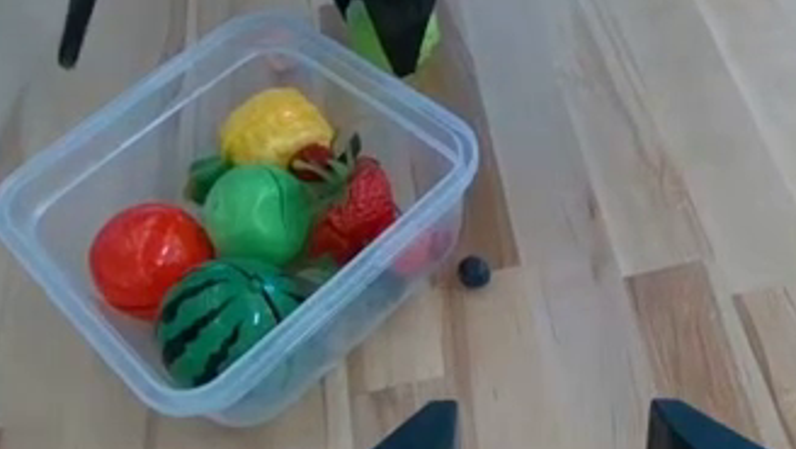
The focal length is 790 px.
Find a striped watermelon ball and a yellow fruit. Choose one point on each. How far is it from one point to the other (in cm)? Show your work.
Striped watermelon ball: at (226, 304), depth ≈ 32.5 cm
Yellow fruit: at (275, 122), depth ≈ 39.1 cm
Difference across the image ≈ 9.0 cm
Depth difference = 39.1 − 32.5 = 6.6 cm
Distance = √(difference across the image² + depth difference²) = √(9.0² + 6.6²) = 11.2 cm
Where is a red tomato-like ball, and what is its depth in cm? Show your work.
Location: (151, 246)
Opposite edges: (105, 296), (186, 212)
Size in the image = √((186 − 105)² + (296 − 212)²) = 117 px
True size ≈ 5.1 cm
Distance from the camera = focal length × true size ÷ size in the image = 790 × 5.1 ÷ 117 = 34.4 cm
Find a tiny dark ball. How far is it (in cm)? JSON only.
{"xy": [469, 270], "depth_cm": 37.9}
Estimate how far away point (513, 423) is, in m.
0.341
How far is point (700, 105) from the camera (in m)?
0.428
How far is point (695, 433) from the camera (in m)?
0.094
